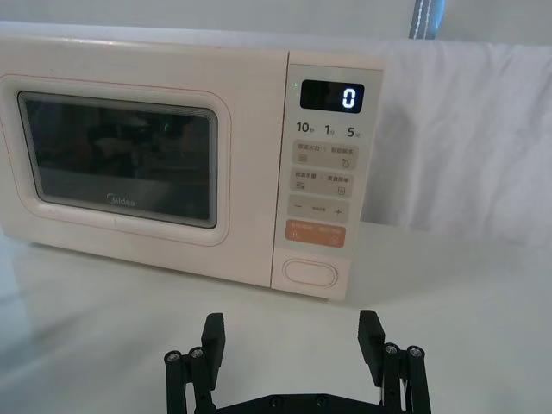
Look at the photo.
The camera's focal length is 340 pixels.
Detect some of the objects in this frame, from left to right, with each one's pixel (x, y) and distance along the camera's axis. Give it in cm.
1. pink microwave oven: [244, 158]; 32.3 cm
2. white cloth curtain: [462, 147]; 58.7 cm

